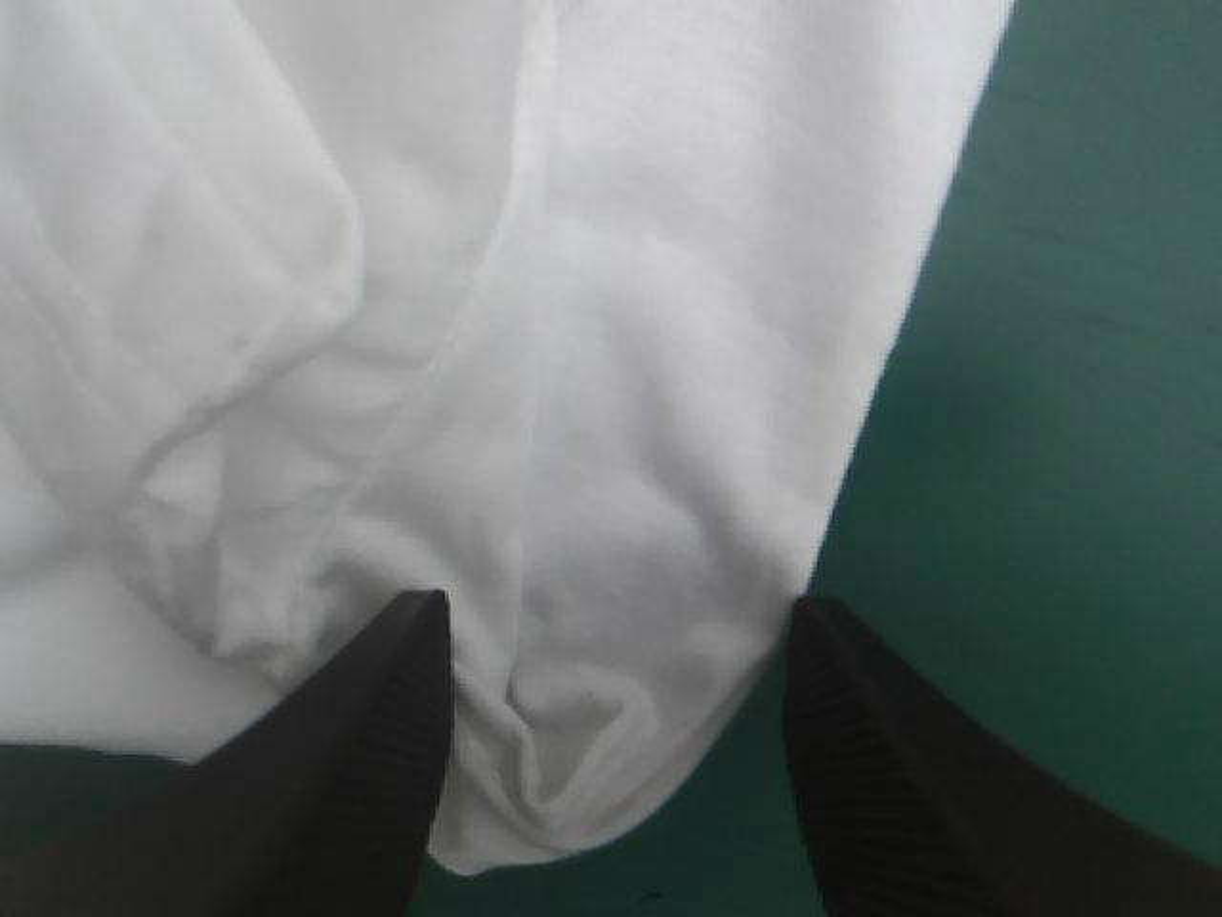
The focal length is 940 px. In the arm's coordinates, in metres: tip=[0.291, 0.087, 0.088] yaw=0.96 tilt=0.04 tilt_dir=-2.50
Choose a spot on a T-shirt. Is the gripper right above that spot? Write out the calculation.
T-shirt: at (573, 744)
Spot straight below the gripper: (621, 632)
Error right in the picture ≈ -0.006 m
Error up in the picture ≈ -0.018 m
Picture right, in the arm's axes = (cos(yaw), sin(yaw)) = (cos(0.96), sin(0.96)) = (0.574, 0.819)
Picture up, in the arm's axes = (-sin(yaw), cos(yaw)) = (-0.819, 0.574)
Move = error right × picture right + error up × picture up = -0.006 × (0.574, 0.819) + (-0.018) × (-0.819, 0.574) = (0.011, -0.015) m
Goal = tip + move = (0.291, 0.087) + (0.011, -0.015) = (0.302, 0.072) m
Length of the move = √(0.011² + (-0.015)²) = 0.019 m
Lined up (within 0.02 m)? 0.019 < 0.02, so yes
